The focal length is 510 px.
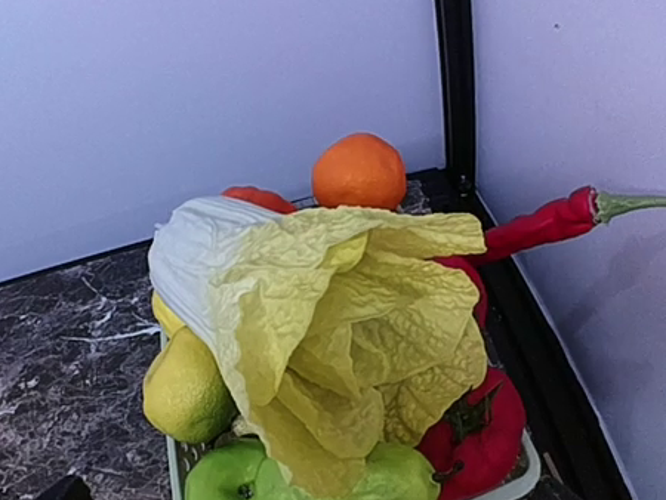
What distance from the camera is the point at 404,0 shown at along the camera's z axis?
0.470 meters

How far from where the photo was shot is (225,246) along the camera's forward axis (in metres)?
0.245

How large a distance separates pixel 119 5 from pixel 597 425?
576 millimetres

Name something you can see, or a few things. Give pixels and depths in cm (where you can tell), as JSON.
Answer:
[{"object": "chili", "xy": [545, 222], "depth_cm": 26.8}, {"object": "cabbage", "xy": [323, 315]}]

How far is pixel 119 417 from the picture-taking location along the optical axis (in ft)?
1.344

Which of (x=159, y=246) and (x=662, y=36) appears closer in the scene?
(x=662, y=36)

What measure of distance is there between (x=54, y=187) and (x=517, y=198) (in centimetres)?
51.6

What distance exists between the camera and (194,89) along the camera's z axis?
0.496 meters

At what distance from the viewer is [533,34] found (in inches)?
13.88

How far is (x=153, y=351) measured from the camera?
460mm

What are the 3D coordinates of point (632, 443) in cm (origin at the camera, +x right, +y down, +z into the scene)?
(23.0, 14.5, 32.1)

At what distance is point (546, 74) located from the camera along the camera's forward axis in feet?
1.158

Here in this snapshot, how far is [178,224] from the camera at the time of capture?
281mm

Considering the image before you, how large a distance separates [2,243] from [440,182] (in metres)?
0.568

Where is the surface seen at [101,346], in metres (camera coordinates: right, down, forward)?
(-0.236, 0.099, 0.474)

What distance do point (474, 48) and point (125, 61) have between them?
14.05 inches

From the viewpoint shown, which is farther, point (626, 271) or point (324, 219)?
point (626, 271)

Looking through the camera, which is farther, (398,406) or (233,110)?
(233,110)
